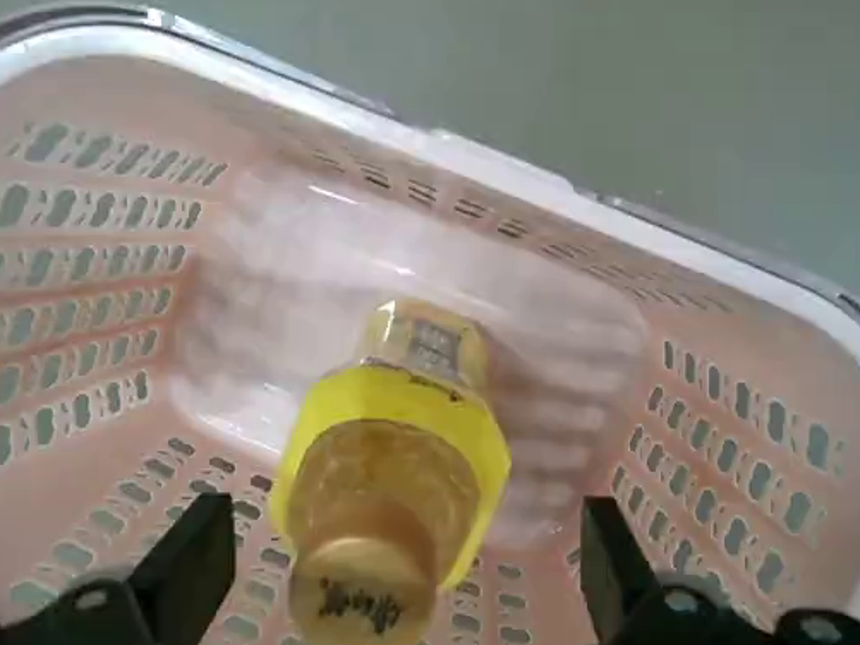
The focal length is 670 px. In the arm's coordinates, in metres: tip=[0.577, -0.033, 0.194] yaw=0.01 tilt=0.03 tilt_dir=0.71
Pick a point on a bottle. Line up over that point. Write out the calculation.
Bottle: pixel (395, 465)
Going straight down, the gripper lands at: (410, 511)
Gap right in the picture ≈ -0.004 m
Gap up in the picture ≈ 0.009 m
Picture right, in the arm's axes = (cos(yaw), sin(yaw)) = (cos(0.01), sin(0.01)) = (1.000, 0.010)
Picture up, in the arm's axes = (-sin(yaw), cos(yaw)) = (-0.010, 1.000)
Move = gap right × picture right + gap up × picture up = -0.004 × (1.000, 0.010) + 0.009 × (-0.010, 1.000) = (-0.004, 0.009) m
Goal = tip + move = (0.577, -0.033) + (-0.004, 0.009) = (0.573, -0.024) m
Distance to move = √((-0.004)² + 0.009²) = 0.010 m
Already lined up (within 0.02 m)? 0.010 < 0.02, so yes
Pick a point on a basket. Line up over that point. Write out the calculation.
Basket: pixel (155, 227)
Going straight down, the gripper lands at: (410, 511)
Gap right in the picture ≈ -0.115 m
Gap up in the picture ≈ 0.065 m
Picture right, in the arm's axes = (cos(yaw), sin(yaw)) = (cos(0.01), sin(0.01)) = (1.000, 0.010)
Picture up, in the arm's axes = (-sin(yaw), cos(yaw)) = (-0.010, 1.000)
Move = gap right × picture right + gap up × picture up = -0.115 × (1.000, 0.010) + 0.065 × (-0.010, 1.000) = (-0.116, 0.064) m
Goal = tip + move = (0.577, -0.033) + (-0.116, 0.064) = (0.461, 0.031) m
Distance to move = √((-0.116)² + 0.064²) = 0.132 m
Already lined up (within 0.02 m)? 0.132 ≥ 0.02, so no
